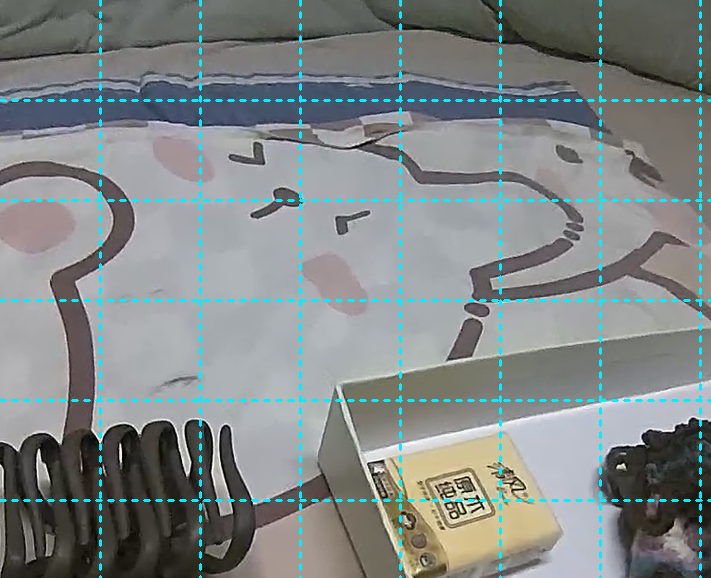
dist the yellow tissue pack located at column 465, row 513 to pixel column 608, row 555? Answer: Around 84 mm
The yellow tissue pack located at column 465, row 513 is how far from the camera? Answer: Around 254 mm
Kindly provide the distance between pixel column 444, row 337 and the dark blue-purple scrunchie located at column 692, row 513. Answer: Around 157 mm
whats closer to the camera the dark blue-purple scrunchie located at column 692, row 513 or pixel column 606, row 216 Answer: The dark blue-purple scrunchie located at column 692, row 513
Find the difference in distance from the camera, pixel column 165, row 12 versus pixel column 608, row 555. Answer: Around 284 mm
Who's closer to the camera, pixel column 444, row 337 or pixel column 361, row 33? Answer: Pixel column 444, row 337
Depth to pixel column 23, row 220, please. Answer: Around 347 mm
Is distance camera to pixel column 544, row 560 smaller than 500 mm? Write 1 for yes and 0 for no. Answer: 1
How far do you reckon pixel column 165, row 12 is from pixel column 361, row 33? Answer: Around 196 mm
